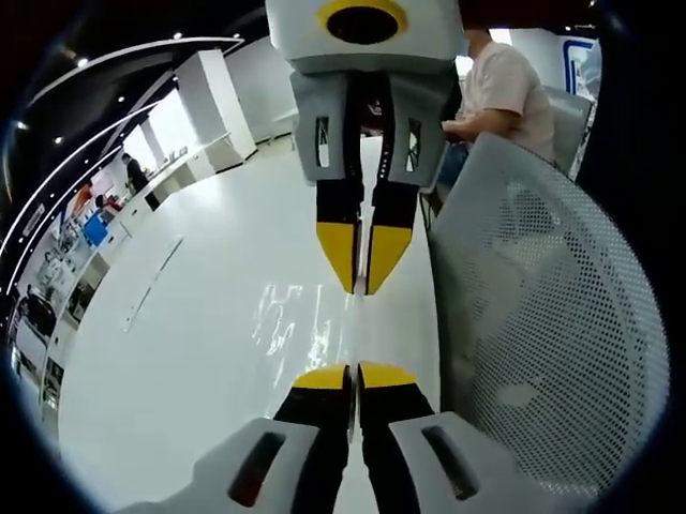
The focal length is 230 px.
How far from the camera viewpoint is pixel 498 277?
0.558 feet

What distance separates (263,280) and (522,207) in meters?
0.331

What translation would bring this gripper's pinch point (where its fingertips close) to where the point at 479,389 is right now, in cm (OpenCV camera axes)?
(11.5, 6.3, 2.2)

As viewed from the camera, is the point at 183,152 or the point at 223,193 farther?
the point at 183,152

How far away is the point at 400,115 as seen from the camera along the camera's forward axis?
96 mm

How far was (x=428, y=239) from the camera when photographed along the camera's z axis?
0.313m

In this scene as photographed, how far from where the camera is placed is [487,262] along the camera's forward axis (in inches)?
7.44

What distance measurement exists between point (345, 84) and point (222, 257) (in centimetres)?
38.7

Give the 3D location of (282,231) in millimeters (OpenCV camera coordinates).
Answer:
(-118, -45, 391)

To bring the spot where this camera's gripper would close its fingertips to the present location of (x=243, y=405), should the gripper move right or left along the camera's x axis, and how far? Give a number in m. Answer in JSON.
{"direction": "left", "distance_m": 0.111}

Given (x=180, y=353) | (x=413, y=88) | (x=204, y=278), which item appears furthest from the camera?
(x=204, y=278)

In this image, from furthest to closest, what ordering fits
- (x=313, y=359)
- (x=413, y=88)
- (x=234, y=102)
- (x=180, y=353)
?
(x=234, y=102)
(x=180, y=353)
(x=313, y=359)
(x=413, y=88)

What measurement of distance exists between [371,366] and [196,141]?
18.163 ft

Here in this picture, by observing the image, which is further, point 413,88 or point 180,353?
point 180,353

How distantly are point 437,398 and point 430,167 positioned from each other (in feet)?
0.605

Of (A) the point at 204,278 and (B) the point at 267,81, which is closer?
(A) the point at 204,278

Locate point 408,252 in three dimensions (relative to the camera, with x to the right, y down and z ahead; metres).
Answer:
(0.080, -0.006, 0.294)

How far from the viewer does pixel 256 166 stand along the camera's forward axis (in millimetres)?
742

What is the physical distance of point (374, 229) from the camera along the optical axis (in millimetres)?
124

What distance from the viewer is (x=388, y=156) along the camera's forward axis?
10.9cm

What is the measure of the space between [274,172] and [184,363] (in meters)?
0.564

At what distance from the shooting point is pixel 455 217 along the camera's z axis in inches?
10.04

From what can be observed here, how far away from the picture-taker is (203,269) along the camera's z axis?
14.72 inches

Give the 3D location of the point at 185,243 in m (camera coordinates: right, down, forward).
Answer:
(-0.416, -0.034, 0.472)

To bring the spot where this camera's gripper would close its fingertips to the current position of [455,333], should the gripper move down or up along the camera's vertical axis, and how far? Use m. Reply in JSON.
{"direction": "down", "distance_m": 0.028}

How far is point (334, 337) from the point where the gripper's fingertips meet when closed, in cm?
11.3

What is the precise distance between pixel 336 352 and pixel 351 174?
17.6 centimetres
